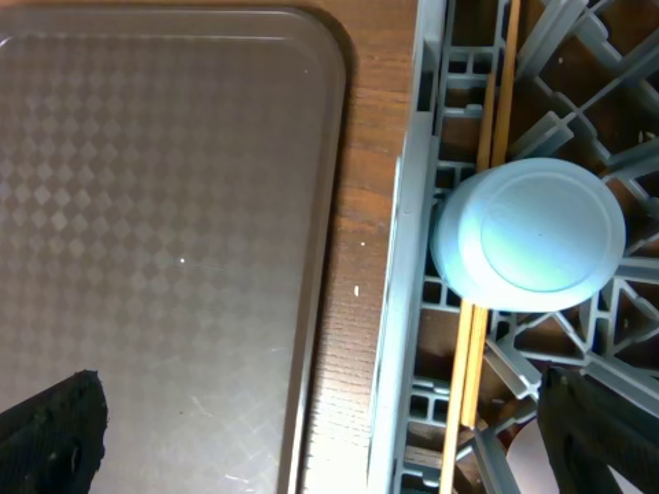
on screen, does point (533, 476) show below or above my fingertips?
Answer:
Below
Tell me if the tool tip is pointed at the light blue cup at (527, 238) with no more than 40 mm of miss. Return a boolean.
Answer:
False
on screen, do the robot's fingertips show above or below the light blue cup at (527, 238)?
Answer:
Below
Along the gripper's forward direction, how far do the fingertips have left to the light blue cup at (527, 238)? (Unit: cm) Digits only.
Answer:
7.5
